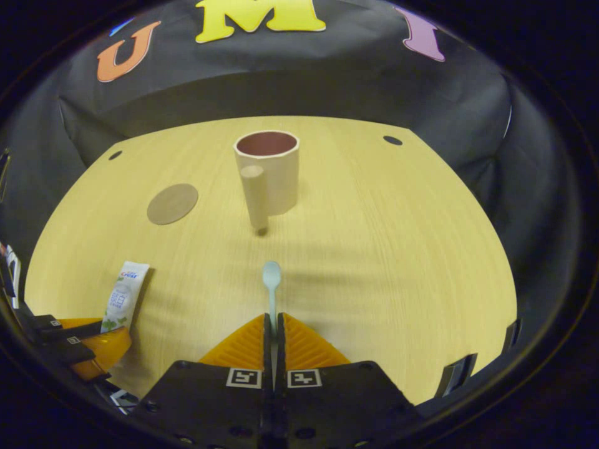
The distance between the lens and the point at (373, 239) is 9.9 inches.
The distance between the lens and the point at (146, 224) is 10.1 inches.
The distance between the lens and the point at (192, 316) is 6.8 inches.
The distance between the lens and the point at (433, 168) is 15.6 inches.
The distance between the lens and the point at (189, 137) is 18.2 inches.
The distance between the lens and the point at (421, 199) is 12.3 inches.
